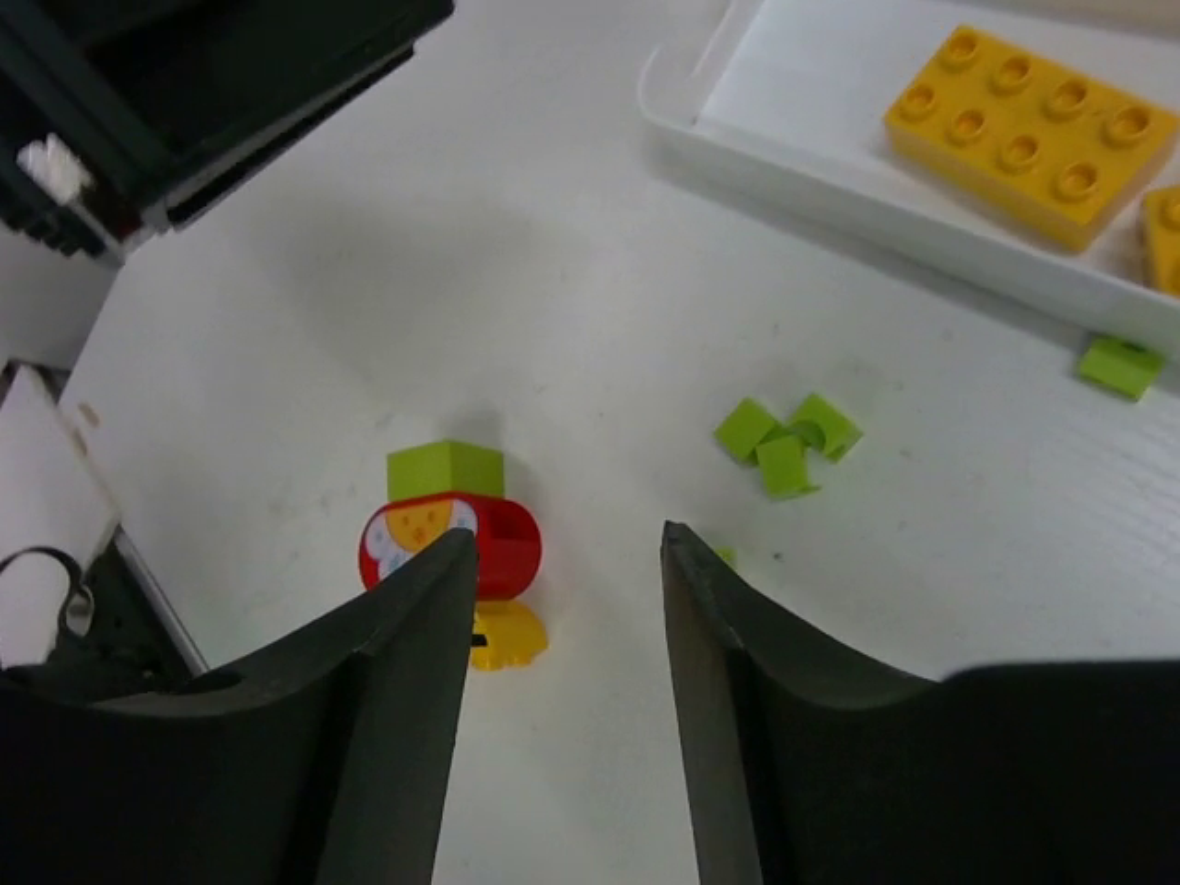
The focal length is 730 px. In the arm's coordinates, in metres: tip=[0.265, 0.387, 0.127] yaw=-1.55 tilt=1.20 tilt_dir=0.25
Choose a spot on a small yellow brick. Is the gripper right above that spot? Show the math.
Small yellow brick: pixel (1055, 146)
Spot straight below the gripper: (738, 576)
Error right in the picture ≈ 0.102 m
Error up in the picture ≈ 0.099 m
Picture right, in the arm's axes = (cos(yaw), sin(yaw)) = (cos(-1.55), sin(-1.55)) = (0.021, -1.000)
Picture up, in the arm's axes = (-sin(yaw), cos(yaw)) = (1.000, 0.021)
Move = error right × picture right + error up × picture up = 0.102 × (0.021, -1.000) + 0.099 × (1.000, 0.021) = (0.101, -0.100) m
New position = tip + move = (0.265, 0.387) + (0.101, -0.100) = (0.366, 0.287) m
Distance to move = √(0.101² + (-0.100)²) = 0.142 m
Lined up (within 0.02 m)? 0.142 ≥ 0.02, so no
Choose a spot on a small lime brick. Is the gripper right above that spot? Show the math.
Small lime brick: pixel (1116, 364)
Spot straight below the gripper: (738, 576)
Error right in the picture ≈ 0.107 m
Error up in the picture ≈ 0.046 m
Picture right, in the arm's axes = (cos(yaw), sin(yaw)) = (cos(-1.55), sin(-1.55)) = (0.021, -1.000)
Picture up, in the arm's axes = (-sin(yaw), cos(yaw)) = (1.000, 0.021)
Move = error right × picture right + error up × picture up = 0.107 × (0.021, -1.000) + 0.046 × (1.000, 0.021) = (0.048, -0.106) m
New position = tip + move = (0.265, 0.387) + (0.048, -0.106) = (0.313, 0.281) m
Distance to move = √(0.048² + (-0.106)²) = 0.116 m
Lined up (within 0.02 m)? 0.116 ≥ 0.02, so no
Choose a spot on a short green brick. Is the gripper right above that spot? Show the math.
Short green brick: pixel (448, 465)
Spot straight below the gripper: (738, 576)
Error right in the picture ≈ -0.092 m
Error up in the picture ≈ 0.042 m
Picture right, in the arm's axes = (cos(yaw), sin(yaw)) = (cos(-1.55), sin(-1.55)) = (0.021, -1.000)
Picture up, in the arm's axes = (-sin(yaw), cos(yaw)) = (1.000, 0.021)
Move = error right × picture right + error up × picture up = -0.092 × (0.021, -1.000) + 0.042 × (1.000, 0.021) = (0.040, 0.093) m
New position = tip + move = (0.265, 0.387) + (0.040, 0.093) = (0.305, 0.480) m
Distance to move = √(0.040² + 0.093²) = 0.101 m
Lined up (within 0.02 m)? 0.101 ≥ 0.02, so no
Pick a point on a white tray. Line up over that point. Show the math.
White tray: pixel (771, 100)
Spot straight below the gripper: (738, 576)
Error right in the picture ≈ 0.027 m
Error up in the picture ≈ 0.158 m
Picture right, in the arm's axes = (cos(yaw), sin(yaw)) = (cos(-1.55), sin(-1.55)) = (0.021, -1.000)
Picture up, in the arm's axes = (-sin(yaw), cos(yaw)) = (1.000, 0.021)
Move = error right × picture right + error up × picture up = 0.027 × (0.021, -1.000) + 0.158 × (1.000, 0.021) = (0.159, -0.024) m
New position = tip + move = (0.265, 0.387) + (0.159, -0.024) = (0.424, 0.363) m
Distance to move = √(0.159² + (-0.024)²) = 0.161 m
Lined up before the move (within 0.02 m)? 0.161 ≥ 0.02, so no
